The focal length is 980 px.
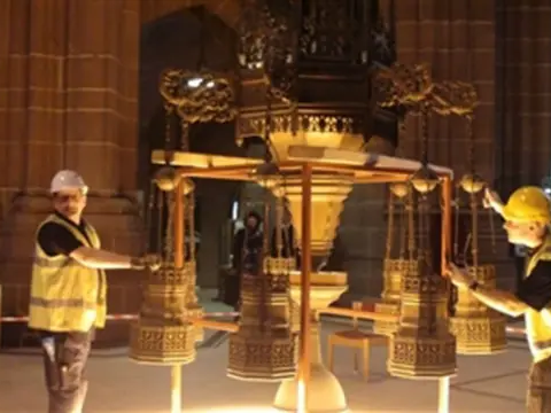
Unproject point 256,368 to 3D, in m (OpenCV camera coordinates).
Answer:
(-0.08, 0.65, 3.91)

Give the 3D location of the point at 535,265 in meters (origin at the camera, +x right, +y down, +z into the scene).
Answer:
(1.05, 0.24, 3.95)

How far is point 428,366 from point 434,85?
1.36 metres

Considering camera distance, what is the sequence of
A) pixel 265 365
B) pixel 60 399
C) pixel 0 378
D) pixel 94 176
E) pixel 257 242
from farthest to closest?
1. pixel 257 242
2. pixel 94 176
3. pixel 0 378
4. pixel 60 399
5. pixel 265 365

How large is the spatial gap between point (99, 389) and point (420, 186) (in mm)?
4024

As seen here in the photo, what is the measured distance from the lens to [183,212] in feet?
16.5

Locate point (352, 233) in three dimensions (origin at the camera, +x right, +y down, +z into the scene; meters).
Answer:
(0.92, 0.32, 11.65)

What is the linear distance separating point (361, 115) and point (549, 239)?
0.98 meters

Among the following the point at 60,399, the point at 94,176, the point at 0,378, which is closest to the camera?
the point at 60,399

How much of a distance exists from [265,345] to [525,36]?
951 centimetres

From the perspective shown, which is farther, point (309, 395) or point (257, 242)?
point (257, 242)

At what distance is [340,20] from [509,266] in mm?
7497

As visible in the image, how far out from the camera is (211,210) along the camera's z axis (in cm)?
1849

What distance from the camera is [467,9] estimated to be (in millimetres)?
11194

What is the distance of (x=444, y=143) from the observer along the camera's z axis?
434 inches

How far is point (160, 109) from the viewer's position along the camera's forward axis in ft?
53.5

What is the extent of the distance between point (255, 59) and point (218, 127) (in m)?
13.2

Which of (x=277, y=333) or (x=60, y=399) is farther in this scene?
(x=60, y=399)

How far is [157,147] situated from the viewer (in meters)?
17.6

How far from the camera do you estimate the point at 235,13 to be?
11.7 m

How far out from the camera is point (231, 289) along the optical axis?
14.1m

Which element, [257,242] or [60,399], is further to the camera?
[257,242]

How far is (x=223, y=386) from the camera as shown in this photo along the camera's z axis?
24.6 ft
